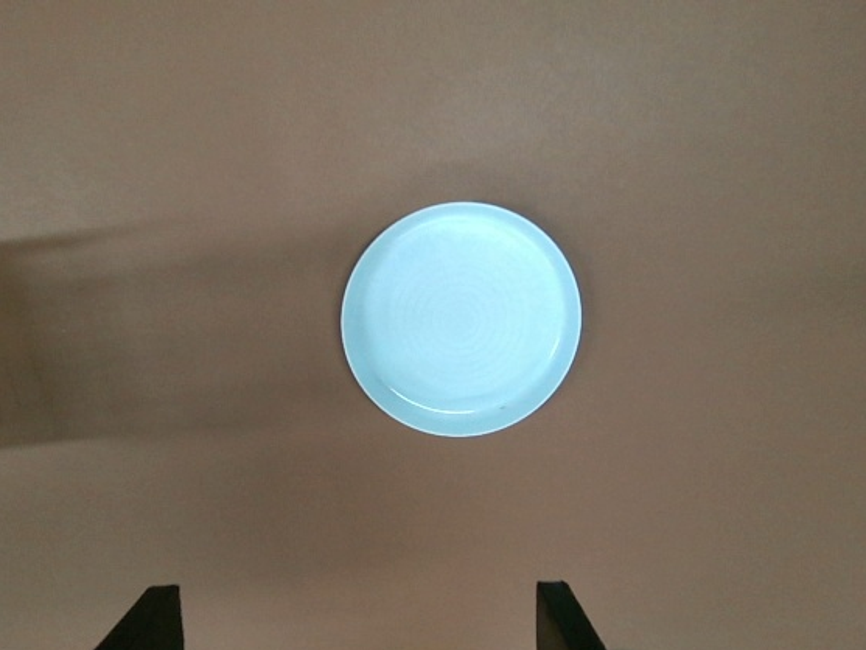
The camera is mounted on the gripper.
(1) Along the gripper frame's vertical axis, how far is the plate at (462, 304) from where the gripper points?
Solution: up 7.9 cm
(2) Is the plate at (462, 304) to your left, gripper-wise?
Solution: no
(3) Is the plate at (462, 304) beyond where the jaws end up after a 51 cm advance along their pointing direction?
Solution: no
